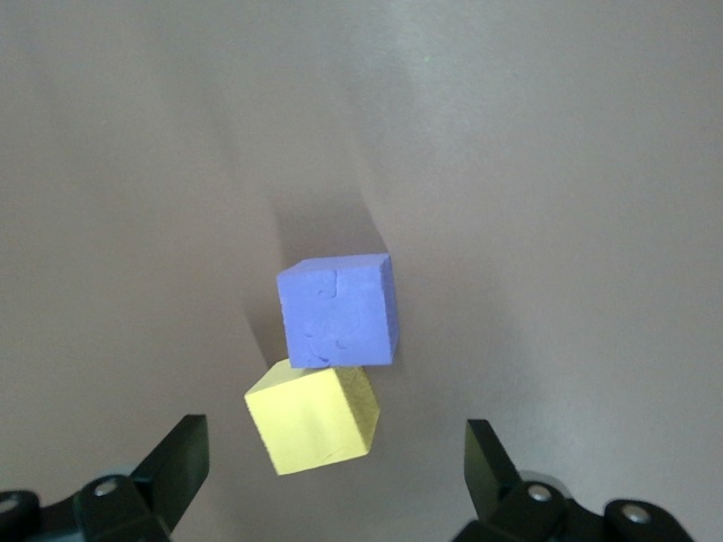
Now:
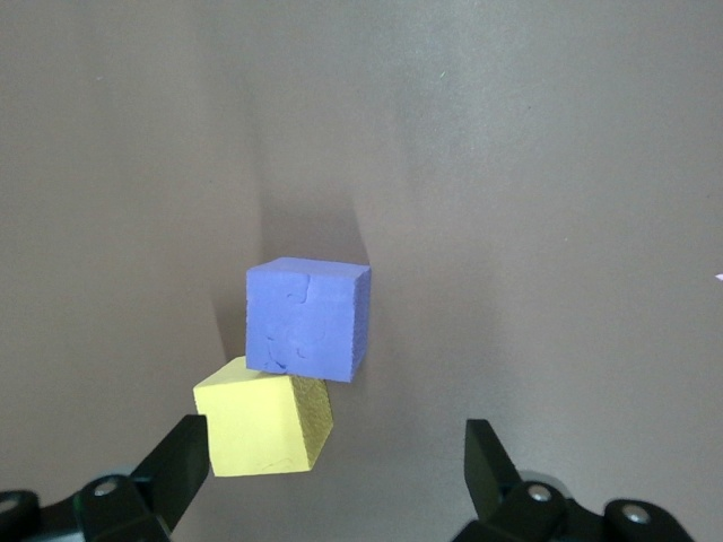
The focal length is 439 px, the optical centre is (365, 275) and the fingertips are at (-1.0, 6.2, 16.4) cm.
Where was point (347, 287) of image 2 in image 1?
[373, 274]
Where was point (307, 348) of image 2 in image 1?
[345, 338]
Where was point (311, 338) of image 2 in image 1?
[347, 328]
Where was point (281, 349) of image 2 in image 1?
[321, 344]
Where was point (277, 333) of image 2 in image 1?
[315, 330]
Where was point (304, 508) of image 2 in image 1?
[366, 493]
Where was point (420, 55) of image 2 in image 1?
[402, 45]
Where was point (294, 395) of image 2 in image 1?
[340, 386]
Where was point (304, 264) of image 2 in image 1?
[327, 262]
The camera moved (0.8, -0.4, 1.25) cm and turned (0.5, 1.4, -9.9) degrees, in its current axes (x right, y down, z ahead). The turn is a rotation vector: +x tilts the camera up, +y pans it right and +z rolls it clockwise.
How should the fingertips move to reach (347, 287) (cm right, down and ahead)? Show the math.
Same point in image 1: (373, 274)
Lens distortion: small
With the camera's turn undone = (373, 274) rotated by (-0.5, -1.4, 9.9) degrees = (362, 278)
Parallax in x = 362 - 347 = 15 px
Pixels from centre = 362 - 365 = -3 px
Depth = (focal length * move right - pixels from centre * move ahead) / parallax = (439 * 0.8 - (-3) * 1.25) / 15 = (351.2 - (-3.75)) / 15 = 354.95 / 15 = 23.7 cm
Right of the camera = (x - centre x) * depth / focal length = (347 - 365) * 23.7 / 439 = -1.0 cm
Down from the camera = (y - centre y) * depth / focal length = (287 - 275) * 23.7 / 439 = 0.6 cm
Offset = (right, down, depth) - fingertips = (-1.0, 0.6, 23.7) - (-1.0, 6.2, 16.4) = (0.0, -5.6, 7.3) cm
Is that point where the fingertips would close? no
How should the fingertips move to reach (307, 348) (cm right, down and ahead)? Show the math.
Same point in image 1: (345, 338)
Lens distortion: small
With the camera's turn undone = (345, 338) rotated by (-0.5, -1.4, 9.9) degrees = (323, 337)
Parallax in x = 323 - 307 = 16 px
Pixels from centre = 323 - 365 = -42 px
Depth = (focal length * move right - pixels from centre * move ahead) / parallax = (439 * 0.8 - (-42) * 1.25) / 16 = (351.2 - (-52.5)) / 16 = 403.7 / 16 = 25.2 cm
Right of the camera = (x - centre x) * depth / focal length = (307 - 365) * 25.2 / 439 = -3.3 cm
Down from the camera = (y - centre y) * depth / focal length = (348 - 275) * 25.2 / 439 = 4.2 cm
Offset = (right, down, depth) - fingertips = (-3.3, 4.2, 25.2) - (-1.0, 6.2, 16.4) = (-2.3, -2.0, 8.8) cm
Is that point where the fingertips would close? no
